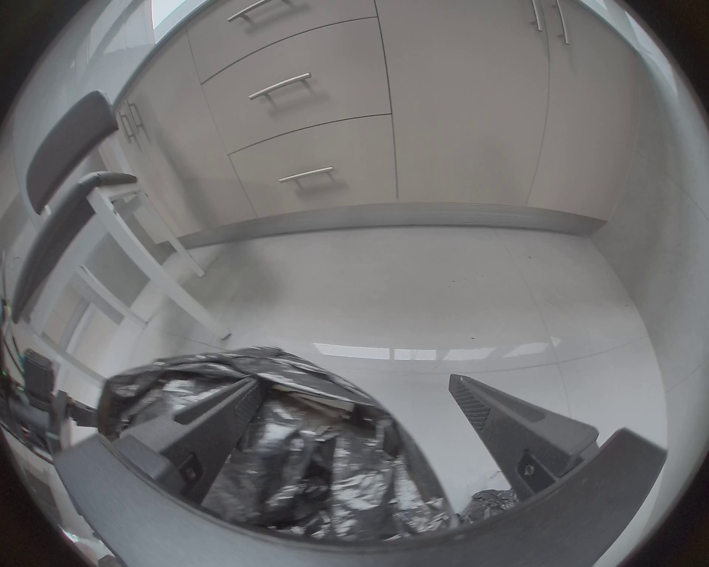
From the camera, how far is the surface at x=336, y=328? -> Approx. 39.7cm.
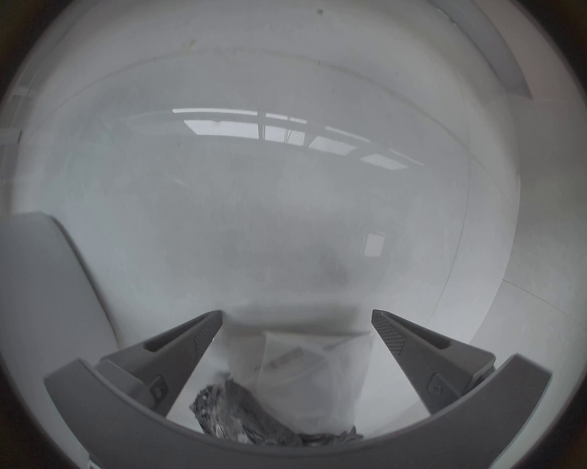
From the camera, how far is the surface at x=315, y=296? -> Approx. 11.1cm.
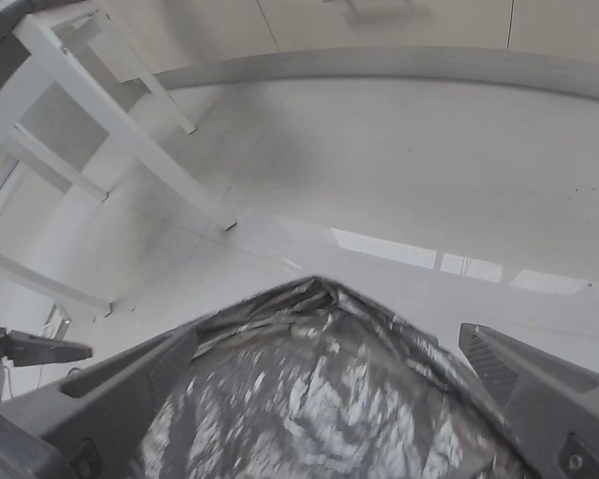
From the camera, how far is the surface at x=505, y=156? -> Approx. 36.4cm.
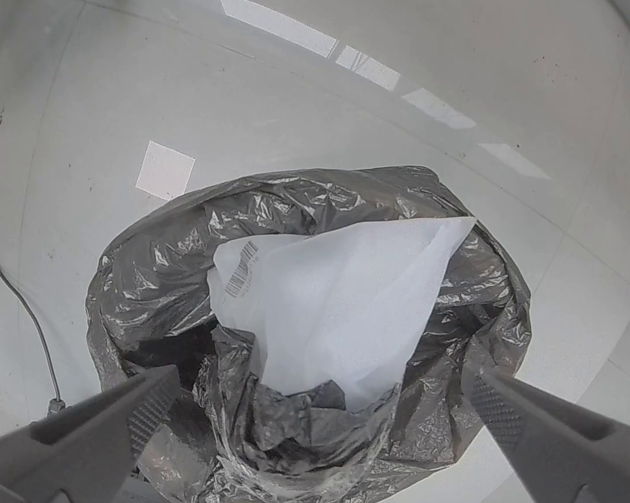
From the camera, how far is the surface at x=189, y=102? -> Approx. 30.4cm.
